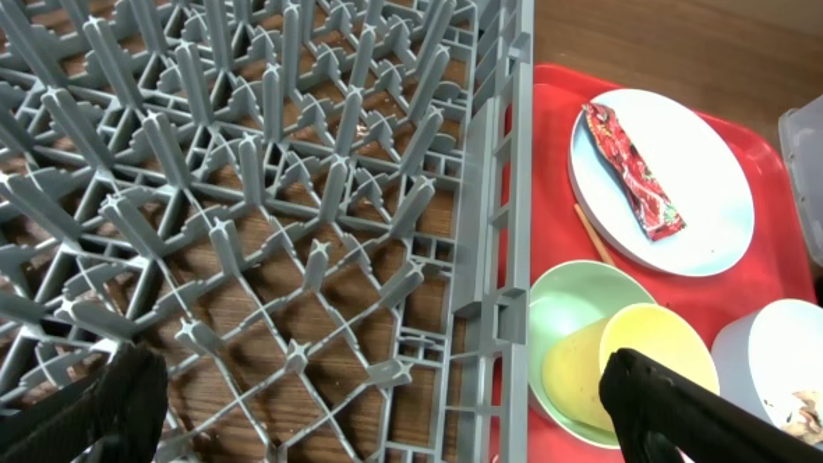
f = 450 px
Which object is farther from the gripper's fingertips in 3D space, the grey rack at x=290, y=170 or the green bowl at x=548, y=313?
The green bowl

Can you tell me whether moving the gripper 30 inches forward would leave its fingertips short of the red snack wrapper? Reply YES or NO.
NO

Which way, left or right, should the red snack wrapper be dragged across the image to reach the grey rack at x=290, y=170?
Left

